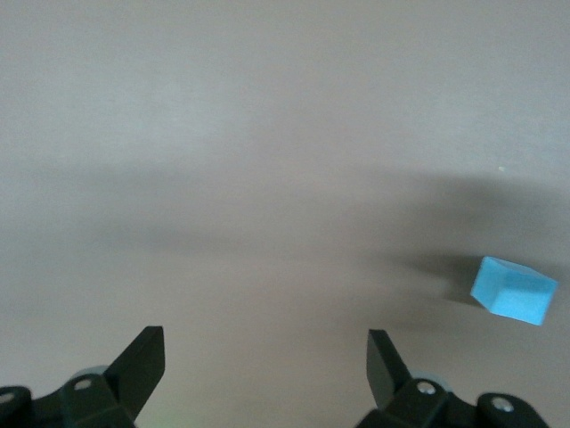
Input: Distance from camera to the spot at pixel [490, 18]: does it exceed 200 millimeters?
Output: yes
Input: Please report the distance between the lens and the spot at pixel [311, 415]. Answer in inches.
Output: 20.8 inches
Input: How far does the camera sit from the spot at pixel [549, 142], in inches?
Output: 16.5 inches
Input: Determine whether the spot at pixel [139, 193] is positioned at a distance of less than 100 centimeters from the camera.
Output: yes
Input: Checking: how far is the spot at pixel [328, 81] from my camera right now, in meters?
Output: 0.445 meters
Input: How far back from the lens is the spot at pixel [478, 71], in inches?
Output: 16.4 inches
